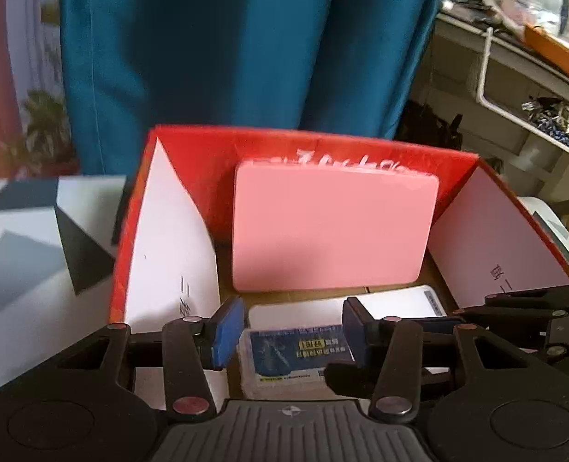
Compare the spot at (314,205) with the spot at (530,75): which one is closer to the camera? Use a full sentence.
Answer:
Between the spot at (314,205) and the spot at (530,75), the one closer to the camera is the spot at (314,205).
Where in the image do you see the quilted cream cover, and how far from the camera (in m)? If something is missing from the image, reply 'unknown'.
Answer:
unknown
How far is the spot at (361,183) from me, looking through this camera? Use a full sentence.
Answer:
From the viewpoint of this photo, the spot at (361,183) is 0.273 m away.
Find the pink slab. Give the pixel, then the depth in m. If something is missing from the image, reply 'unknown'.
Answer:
(330,229), 0.280 m
